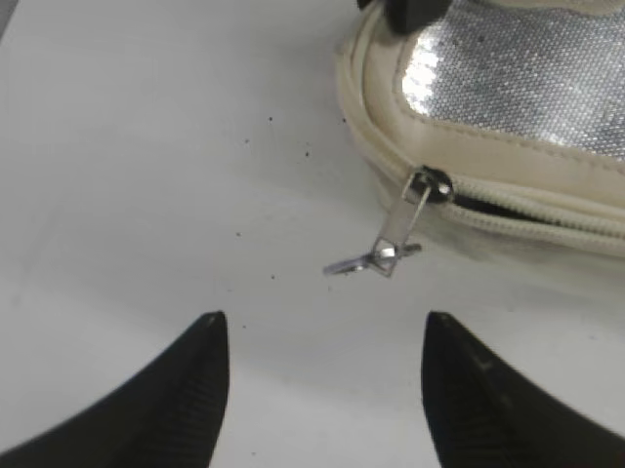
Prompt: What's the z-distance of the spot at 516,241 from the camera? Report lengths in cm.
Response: ~13.8cm

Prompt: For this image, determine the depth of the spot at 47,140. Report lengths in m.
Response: ~0.321m

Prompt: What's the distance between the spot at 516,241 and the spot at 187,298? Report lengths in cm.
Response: ~20.2cm

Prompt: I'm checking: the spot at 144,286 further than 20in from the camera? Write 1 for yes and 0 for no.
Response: 0

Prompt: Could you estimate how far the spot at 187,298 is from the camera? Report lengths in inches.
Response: ~11.2in

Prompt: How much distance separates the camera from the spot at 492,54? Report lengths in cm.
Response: ~13.6cm

